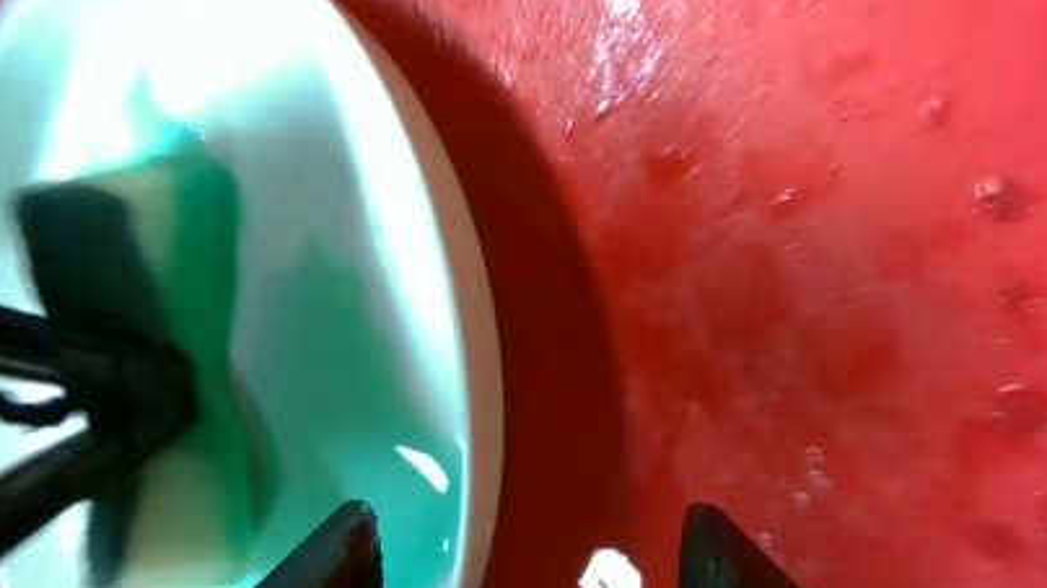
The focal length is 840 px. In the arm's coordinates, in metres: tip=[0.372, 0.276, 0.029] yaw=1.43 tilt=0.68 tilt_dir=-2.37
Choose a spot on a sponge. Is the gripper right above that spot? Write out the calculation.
Sponge: at (130, 231)
Where the gripper would land: (665, 457)
Error right in the picture ~ -0.106 m
Error up in the picture ~ 0.033 m
Picture right, in the arm's axes = (cos(yaw), sin(yaw)) = (cos(1.43), sin(1.43)) = (0.140, 0.990)
Picture up, in the arm's axes = (-sin(yaw), cos(yaw)) = (-0.990, 0.140)
Move = error right * picture right + error up * picture up = -0.106 * (0.140, 0.990) + 0.033 * (-0.990, 0.140) = (-0.048, -0.100) m
New position = tip + move = (0.372, 0.276) + (-0.048, -0.100) = (0.324, 0.176) m
Length of the move = sqrt((-0.048)**2 + (-0.100)**2) = 0.111 m
Lined up (within 0.02 m)? 0.111 >= 0.02, so no
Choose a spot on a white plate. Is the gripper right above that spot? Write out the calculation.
White plate: at (164, 29)
Where the gripper would land: (665, 457)
Error right in the picture ~ -0.110 m
Error up in the picture ~ 0.074 m
Picture right, in the arm's axes = (cos(yaw), sin(yaw)) = (cos(1.43), sin(1.43)) = (0.140, 0.990)
Picture up, in the arm's axes = (-sin(yaw), cos(yaw)) = (-0.990, 0.140)
Move = error right * picture right + error up * picture up = -0.110 * (0.140, 0.990) + 0.074 * (-0.990, 0.140) = (-0.089, -0.099) m
New position = tip + move = (0.372, 0.276) + (-0.089, -0.099) = (0.283, 0.177) m
Length of the move = sqrt((-0.089)**2 + (-0.099)**2) = 0.133 m
Lined up (within 0.02 m)? 0.133 >= 0.02, so no
